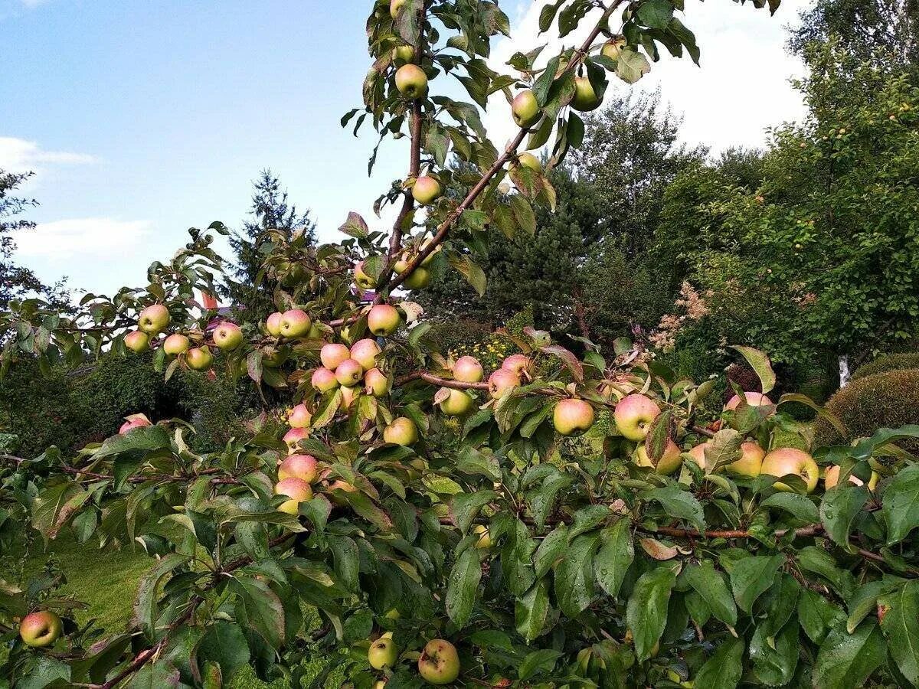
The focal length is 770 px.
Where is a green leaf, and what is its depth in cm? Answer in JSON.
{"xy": [649, 609], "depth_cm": 72.2}
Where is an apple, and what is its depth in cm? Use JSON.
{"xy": [791, 467], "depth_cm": 83.0}
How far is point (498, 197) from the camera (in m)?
1.16
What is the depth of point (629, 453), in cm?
95.1
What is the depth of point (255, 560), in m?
0.73
